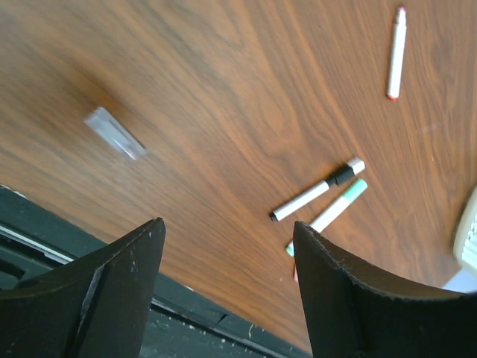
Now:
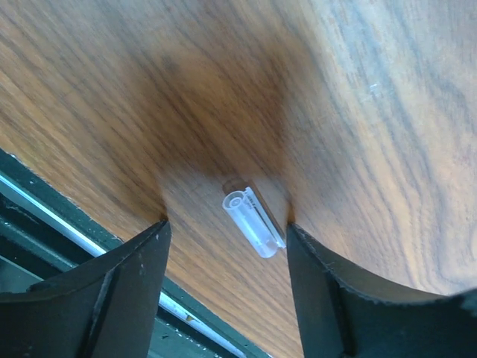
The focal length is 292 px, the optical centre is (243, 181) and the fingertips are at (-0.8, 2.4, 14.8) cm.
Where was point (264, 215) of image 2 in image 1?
[119, 128]
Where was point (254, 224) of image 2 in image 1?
[113, 133]
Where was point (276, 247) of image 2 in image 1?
[137, 152]
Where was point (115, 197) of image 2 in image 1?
out of view
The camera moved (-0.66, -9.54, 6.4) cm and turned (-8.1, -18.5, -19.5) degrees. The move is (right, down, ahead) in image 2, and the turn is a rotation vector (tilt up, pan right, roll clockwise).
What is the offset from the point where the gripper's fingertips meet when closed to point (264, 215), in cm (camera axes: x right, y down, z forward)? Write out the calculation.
In image 1: (119, 128)
Lens distortion: small
Without the rotation = (119, 128) rotated by (8.1, 18.5, 19.5) degrees = (246, 67)
Disparity in y = 67 - 215 = -148 px
Pixels from centre = 67 - 181 = -114 px
Depth = (focal length * move down - pixels from centre * move ahead) / disparity = (292 * (-9.54) - (-114) * 6.4) / (-148) = (-2785.68 - (-729.6)) / (-148) = -2056.08 / (-148) = 13.9 cm
Right of the camera = (x - centre x) * depth / focal length = (264 - 243) * 13.9 / 292 = 1.0 cm
Down from the camera = (y - centre y) * depth / focal length = (215 - 181) * 13.9 / 292 = 1.6 cm
Offset = (right, down, depth) - fingertips = (1.0, 1.6, 13.9) - (-0.8, 2.4, 14.8) = (1.8, -0.8, -0.9) cm
Between the fingers? maybe
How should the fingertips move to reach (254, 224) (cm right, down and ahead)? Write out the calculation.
In image 1: (113, 133)
Lens distortion: small
Without the rotation = (113, 133) rotated by (8.1, 18.5, 19.5) degrees = (239, 71)
Disparity in y = 71 - 224 = -153 px
Pixels from centre = 71 - 181 = -110 px
Depth = (focal length * move down - pixels from centre * move ahead) / disparity = (292 * (-9.54) - (-110) * 6.4) / (-153) = (-2785.68 - (-704)) / (-153) = -2081.68 / (-153) = 13.6 cm
Right of the camera = (x - centre x) * depth / focal length = (254 - 243) * 13.6 / 292 = 0.5 cm
Down from the camera = (y - centre y) * depth / focal length = (224 - 181) * 13.6 / 292 = 2.0 cm
Offset = (right, down, depth) - fingertips = (0.5, 2.0, 13.6) - (-0.8, 2.4, 14.8) = (1.3, -0.4, -1.2) cm
Between the fingers? maybe
